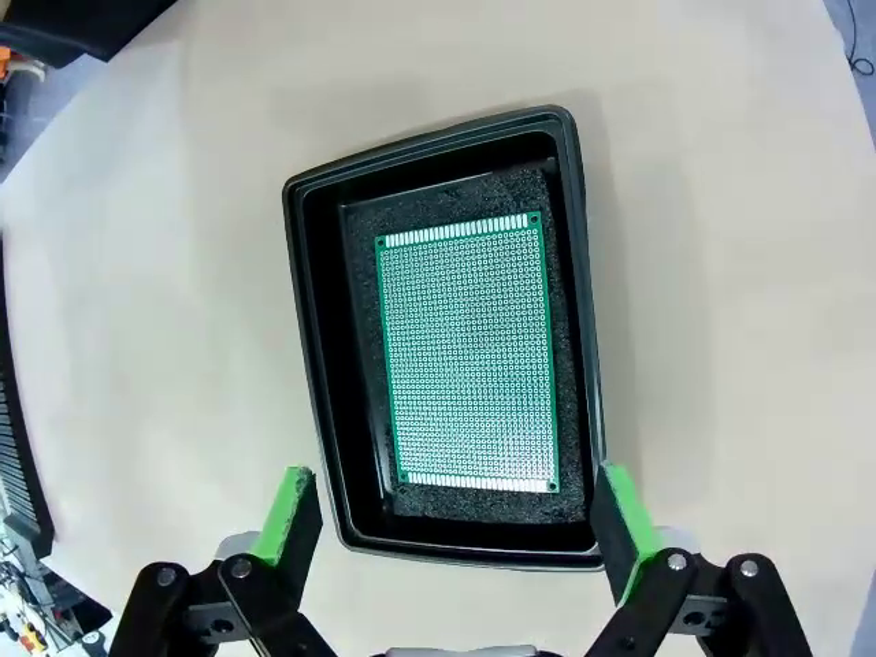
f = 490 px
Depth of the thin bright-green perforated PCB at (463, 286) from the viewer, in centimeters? I'd say 22.3 cm.
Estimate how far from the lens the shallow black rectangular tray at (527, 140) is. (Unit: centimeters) That's 18.7 cm.
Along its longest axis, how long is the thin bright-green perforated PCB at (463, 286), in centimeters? Approximately 12.5 cm.
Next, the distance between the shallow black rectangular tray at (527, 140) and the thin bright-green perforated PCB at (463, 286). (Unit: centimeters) I'd say 7.2 cm.
